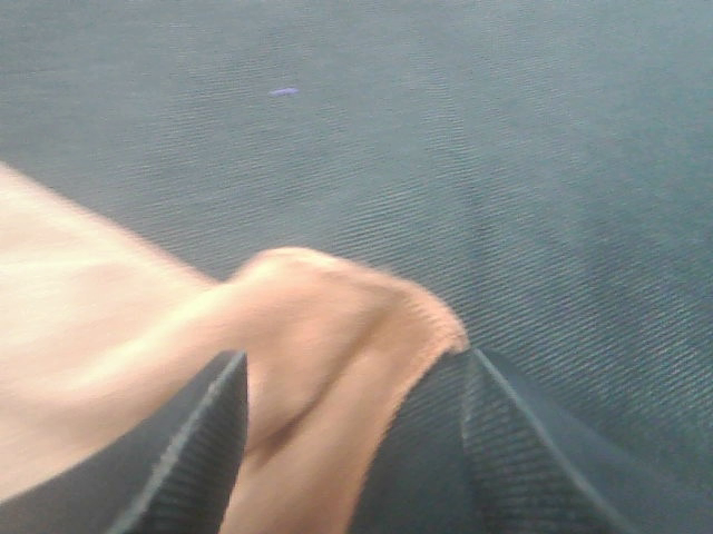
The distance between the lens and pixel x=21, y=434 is 15.2 centimeters.
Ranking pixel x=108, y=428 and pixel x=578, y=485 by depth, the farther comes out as pixel x=108, y=428.
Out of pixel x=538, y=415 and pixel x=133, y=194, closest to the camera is pixel x=538, y=415.
